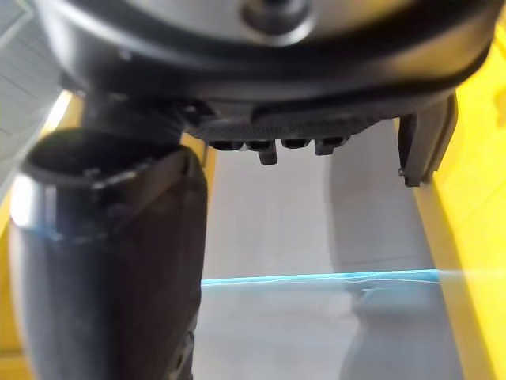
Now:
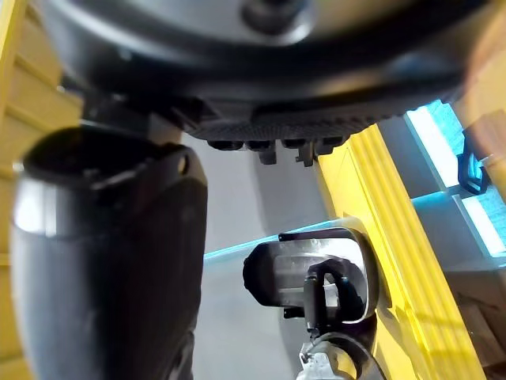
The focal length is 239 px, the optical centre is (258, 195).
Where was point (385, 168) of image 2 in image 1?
out of view
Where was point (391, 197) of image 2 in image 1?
out of view
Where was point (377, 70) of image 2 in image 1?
on the gripper
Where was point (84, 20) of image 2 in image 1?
on the gripper
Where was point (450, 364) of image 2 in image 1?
out of view
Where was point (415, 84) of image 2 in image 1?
on the gripper
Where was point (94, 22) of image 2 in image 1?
on the gripper
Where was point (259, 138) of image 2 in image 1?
on the gripper
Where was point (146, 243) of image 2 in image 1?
on the gripper
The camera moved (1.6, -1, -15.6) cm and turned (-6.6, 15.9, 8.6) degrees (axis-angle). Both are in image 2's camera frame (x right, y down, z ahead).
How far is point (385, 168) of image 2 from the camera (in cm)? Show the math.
Match in image 1: out of view, so can't triangulate
Depth ≈ 29.8 cm
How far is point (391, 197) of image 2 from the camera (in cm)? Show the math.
Match in image 1: out of view, so can't triangulate
Depth ≈ 29.0 cm
